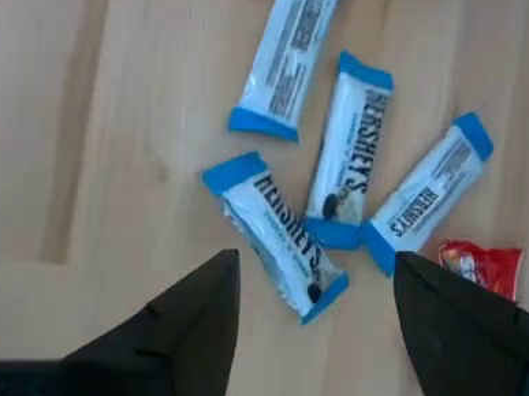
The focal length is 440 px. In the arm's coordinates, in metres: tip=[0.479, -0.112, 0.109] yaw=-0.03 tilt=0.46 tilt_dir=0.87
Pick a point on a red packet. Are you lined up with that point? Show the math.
Red packet: pixel (480, 268)
Going straight down, the gripper lands at: (236, 235)
Gap right in the image ≈ 0.133 m
Gap up in the image ≈ -0.021 m
Image right, in the arm's axes = (cos(yaw), sin(yaw)) = (cos(-0.03), sin(-0.03)) = (1.000, -0.030)
Image up, in the arm's axes = (-sin(yaw), cos(yaw)) = (0.030, 1.000)
Move = gap right × image right + gap up × image up = 0.133 × (1.000, -0.030) + (-0.021) × (0.030, 1.000) = (0.132, -0.025) m
Goal = tip + move = (0.479, -0.112) + (0.132, -0.025) = (0.611, -0.137) m
Distance to move = √(0.132² + (-0.025)²) = 0.134 m
Lined up (within 0.02 m)? 0.134 ≥ 0.02, so no
